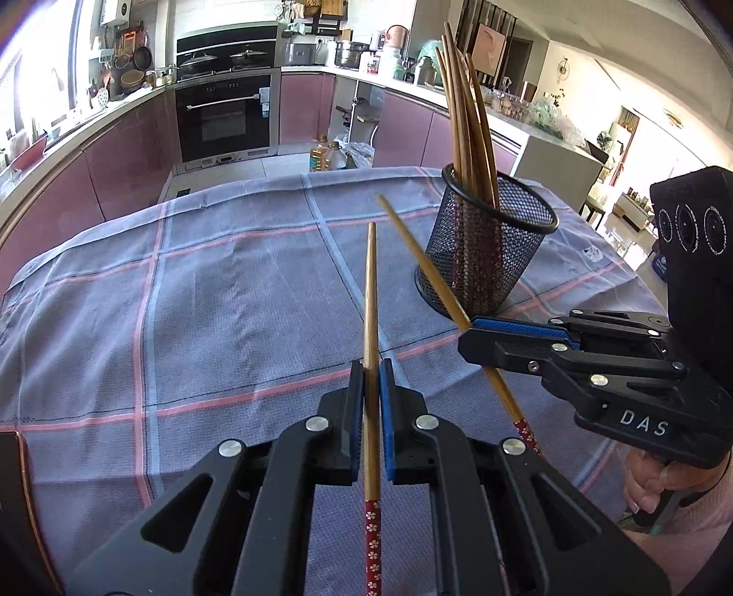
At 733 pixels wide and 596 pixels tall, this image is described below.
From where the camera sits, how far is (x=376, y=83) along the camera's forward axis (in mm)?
1096

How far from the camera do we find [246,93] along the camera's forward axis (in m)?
1.538

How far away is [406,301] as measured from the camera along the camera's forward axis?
0.213 meters

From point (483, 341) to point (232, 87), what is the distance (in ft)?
7.513

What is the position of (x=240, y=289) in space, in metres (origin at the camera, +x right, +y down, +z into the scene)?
(-0.095, -0.005, 0.194)

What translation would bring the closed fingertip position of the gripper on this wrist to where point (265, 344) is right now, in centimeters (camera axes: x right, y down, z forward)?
(-6.5, -0.4, 3.9)

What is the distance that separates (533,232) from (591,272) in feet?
0.833

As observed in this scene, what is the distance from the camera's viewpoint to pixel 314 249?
237 millimetres

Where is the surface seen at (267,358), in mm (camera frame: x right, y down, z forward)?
(-62, 38, 163)

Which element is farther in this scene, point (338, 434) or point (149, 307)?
point (149, 307)

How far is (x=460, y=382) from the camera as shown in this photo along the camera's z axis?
172 mm

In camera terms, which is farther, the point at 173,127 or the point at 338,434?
the point at 173,127

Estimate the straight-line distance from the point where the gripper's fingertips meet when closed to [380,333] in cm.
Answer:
6.1

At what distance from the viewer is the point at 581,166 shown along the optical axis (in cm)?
69.4

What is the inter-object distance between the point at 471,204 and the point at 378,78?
4.397ft

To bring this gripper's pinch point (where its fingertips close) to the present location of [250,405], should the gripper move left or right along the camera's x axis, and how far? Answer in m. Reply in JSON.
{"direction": "left", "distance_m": 0.067}

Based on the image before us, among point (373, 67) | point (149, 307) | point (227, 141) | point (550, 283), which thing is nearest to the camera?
point (149, 307)

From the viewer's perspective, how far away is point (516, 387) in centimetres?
17.2

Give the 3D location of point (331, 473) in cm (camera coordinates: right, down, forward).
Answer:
(-1.0, 4.8, 6.5)

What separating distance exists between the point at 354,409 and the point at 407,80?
1.428 meters

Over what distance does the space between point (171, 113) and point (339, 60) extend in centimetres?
128.3

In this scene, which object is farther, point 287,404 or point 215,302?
point 215,302

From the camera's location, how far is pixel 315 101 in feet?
5.970

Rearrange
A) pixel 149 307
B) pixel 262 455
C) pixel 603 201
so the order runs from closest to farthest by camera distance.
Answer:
pixel 262 455, pixel 149 307, pixel 603 201

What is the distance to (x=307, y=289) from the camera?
20.6cm

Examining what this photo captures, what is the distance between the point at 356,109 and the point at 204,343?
1692 mm

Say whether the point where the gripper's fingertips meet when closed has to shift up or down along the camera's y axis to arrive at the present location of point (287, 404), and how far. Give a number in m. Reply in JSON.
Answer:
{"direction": "down", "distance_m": 0.026}
